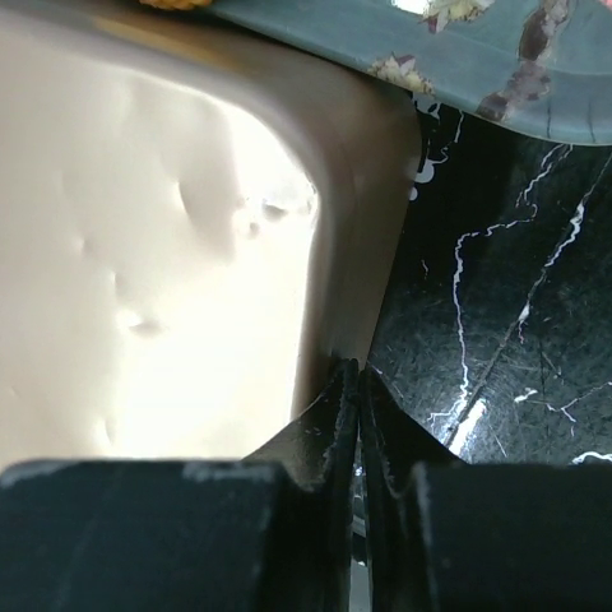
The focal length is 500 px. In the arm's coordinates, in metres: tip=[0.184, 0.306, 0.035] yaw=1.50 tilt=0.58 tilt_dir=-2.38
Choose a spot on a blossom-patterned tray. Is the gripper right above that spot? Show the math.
Blossom-patterned tray: pixel (565, 70)
Where the gripper would land: (389, 336)
Offset right in the image ≈ 0.043 m
Offset up in the image ≈ 0.082 m
Image right, in the arm's axes = (cos(yaw), sin(yaw)) = (cos(1.50), sin(1.50)) = (0.071, 0.997)
Image up, in the arm's axes = (-sin(yaw), cos(yaw)) = (-0.997, 0.071)
Move = offset right × image right + offset up × image up = 0.043 × (0.071, 0.997) + 0.082 × (-0.997, 0.071) = (-0.079, 0.049) m
Target = tip + move = (0.184, 0.306) + (-0.079, 0.049) = (0.105, 0.355) m
Distance to move = √((-0.079)² + 0.049²) = 0.093 m
Lined up (within 0.02 m)? 0.093 ≥ 0.02, so no
